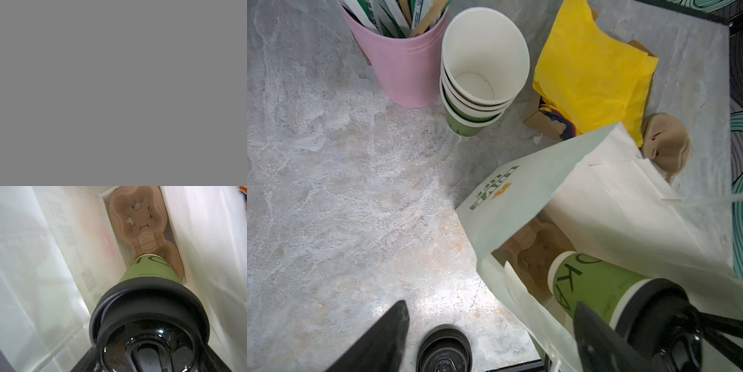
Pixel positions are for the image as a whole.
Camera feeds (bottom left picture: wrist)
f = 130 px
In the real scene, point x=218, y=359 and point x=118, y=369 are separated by 6.1 centimetres, point to point.
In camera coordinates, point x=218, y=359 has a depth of 6.2 centimetres.
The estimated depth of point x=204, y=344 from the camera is 7.5 centimetres.
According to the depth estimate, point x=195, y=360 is 7.7 centimetres from the camera.
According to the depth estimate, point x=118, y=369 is 8.9 centimetres from the camera.
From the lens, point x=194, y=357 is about 7.7 centimetres away.
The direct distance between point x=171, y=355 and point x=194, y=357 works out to 1.5 centimetres.
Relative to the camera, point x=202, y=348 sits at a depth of 7.4 centimetres.
